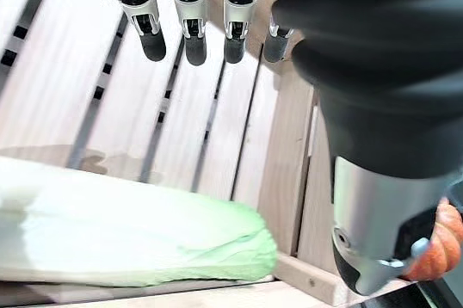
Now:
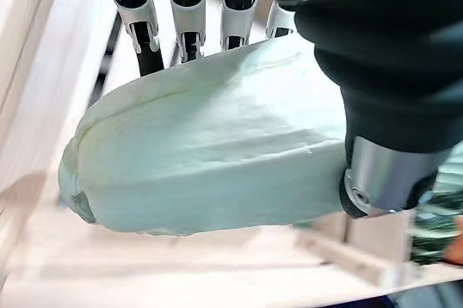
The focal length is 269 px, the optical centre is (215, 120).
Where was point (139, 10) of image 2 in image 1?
on the gripper
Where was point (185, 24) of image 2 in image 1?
moved
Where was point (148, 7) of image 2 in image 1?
on the gripper
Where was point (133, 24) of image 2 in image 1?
on the gripper
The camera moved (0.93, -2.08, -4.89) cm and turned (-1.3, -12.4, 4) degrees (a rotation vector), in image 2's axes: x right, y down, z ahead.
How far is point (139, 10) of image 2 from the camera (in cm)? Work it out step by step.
Same point in image 1: it moves with the camera, so can't triangulate
Depth ≈ 12.1 cm
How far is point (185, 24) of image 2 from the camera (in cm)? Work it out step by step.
Same point in image 1: it moved, so can't triangulate
Depth ≈ 13.9 cm
